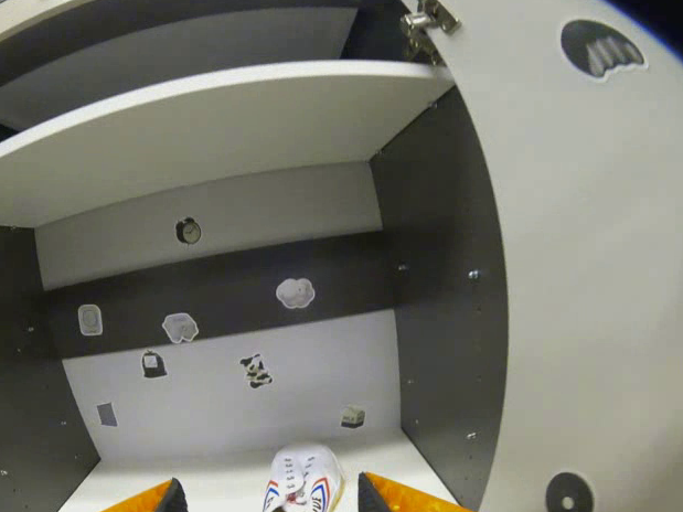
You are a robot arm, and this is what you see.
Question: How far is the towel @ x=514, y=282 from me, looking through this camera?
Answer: Not in view.

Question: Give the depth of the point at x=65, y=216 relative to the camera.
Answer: 38.9 cm.

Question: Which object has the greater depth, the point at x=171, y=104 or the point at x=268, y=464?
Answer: The point at x=268, y=464.

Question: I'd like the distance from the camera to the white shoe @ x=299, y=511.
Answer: 25.6 cm.

